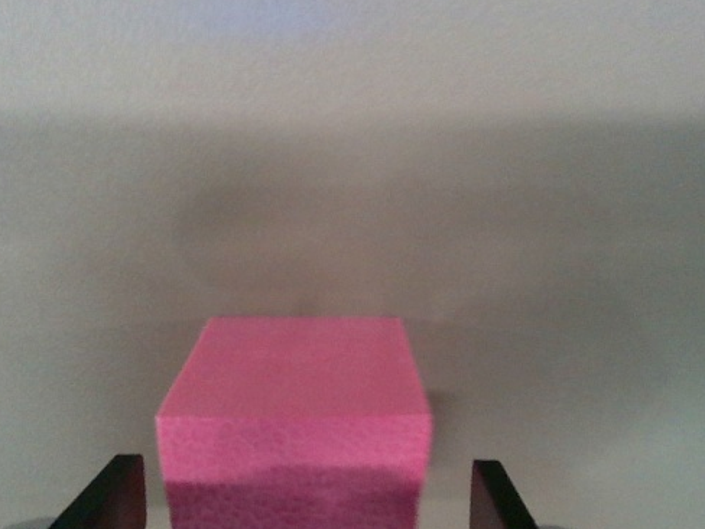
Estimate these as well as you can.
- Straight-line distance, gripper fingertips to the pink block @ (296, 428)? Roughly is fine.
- Around 6 cm to the pink block @ (296, 428).
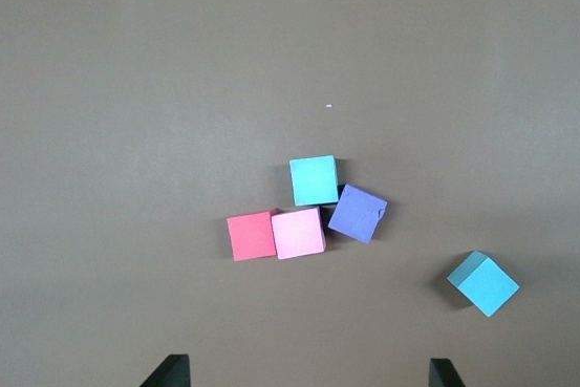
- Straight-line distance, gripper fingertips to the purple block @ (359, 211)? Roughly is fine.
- Around 39 cm to the purple block @ (359, 211).
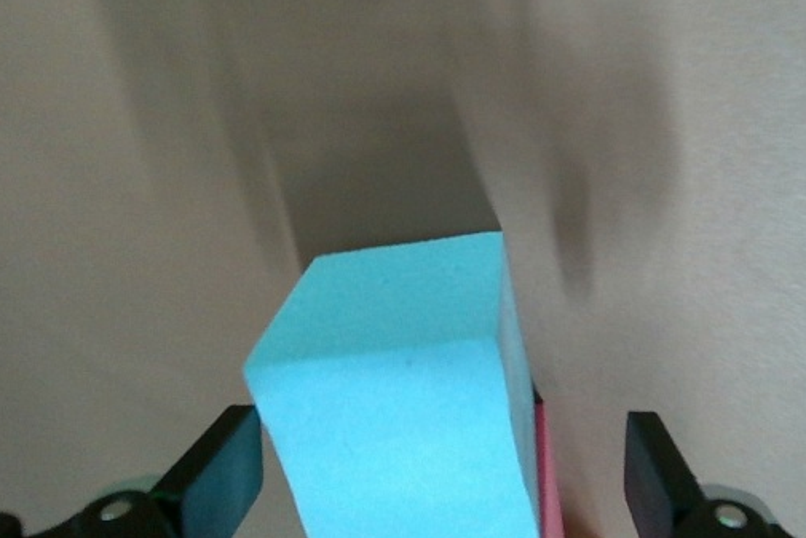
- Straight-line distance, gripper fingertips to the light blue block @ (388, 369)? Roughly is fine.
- Around 4 cm to the light blue block @ (388, 369).
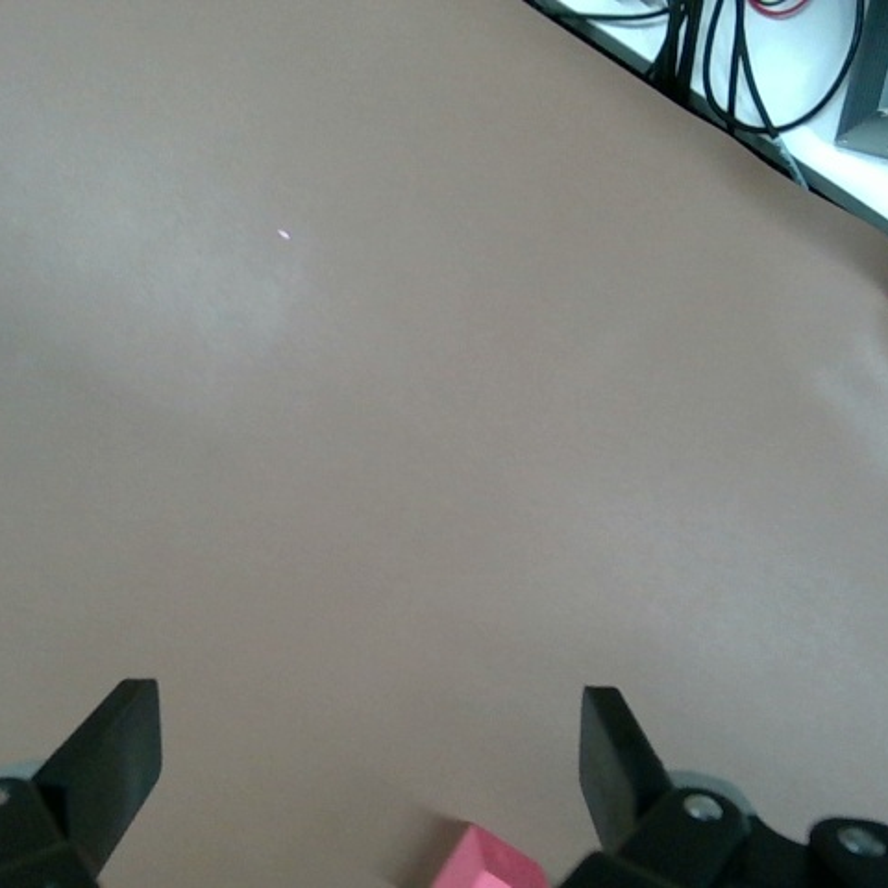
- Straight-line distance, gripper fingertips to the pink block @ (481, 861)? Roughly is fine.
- Around 39 cm to the pink block @ (481, 861).
